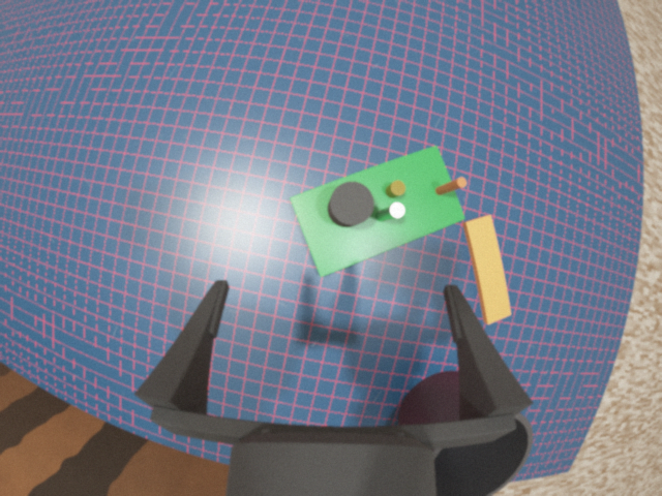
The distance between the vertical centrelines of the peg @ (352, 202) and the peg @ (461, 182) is 3.3 in.
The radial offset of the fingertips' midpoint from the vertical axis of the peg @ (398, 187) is 3.3 in.
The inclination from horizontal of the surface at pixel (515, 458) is 89°.
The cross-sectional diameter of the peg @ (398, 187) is 0.5 in.
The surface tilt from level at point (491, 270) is 0°.
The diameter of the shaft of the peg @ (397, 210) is 0.4 in.
